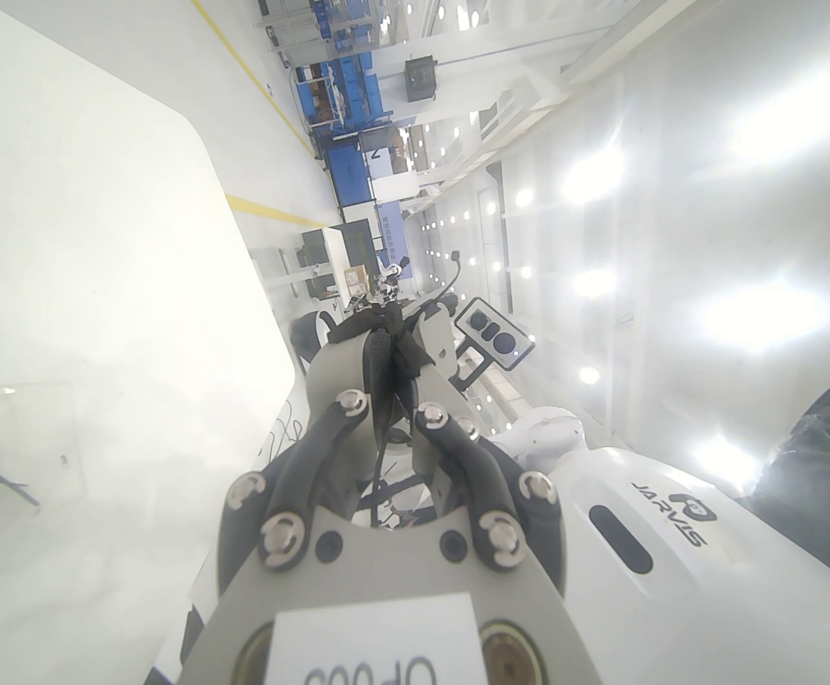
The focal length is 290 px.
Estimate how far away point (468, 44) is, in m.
4.021
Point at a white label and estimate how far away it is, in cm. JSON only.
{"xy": [425, 641], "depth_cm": 4.9}
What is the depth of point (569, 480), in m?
0.381
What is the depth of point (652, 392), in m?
3.868
